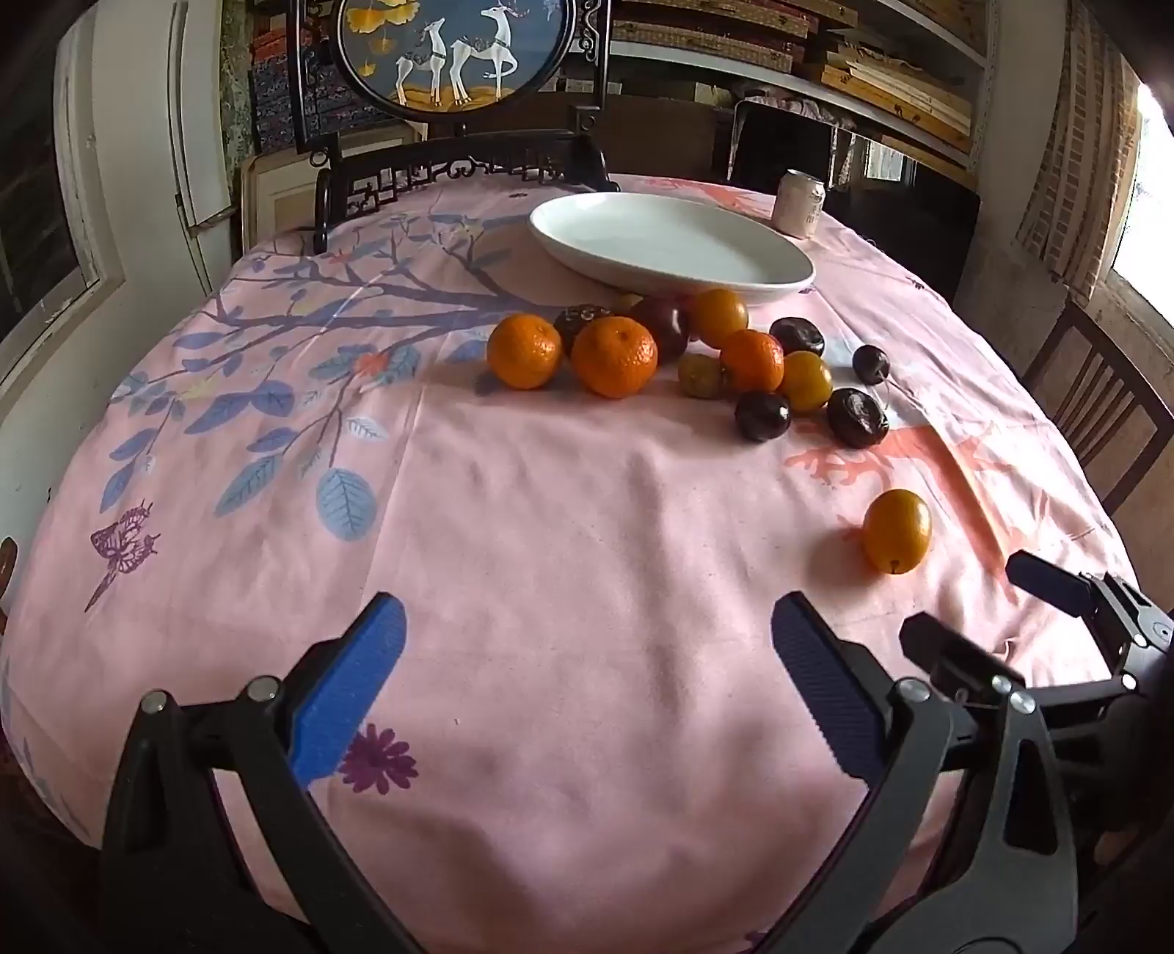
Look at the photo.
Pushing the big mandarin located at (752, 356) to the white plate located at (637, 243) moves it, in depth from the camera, farther
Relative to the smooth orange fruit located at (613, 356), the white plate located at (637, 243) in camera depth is farther.
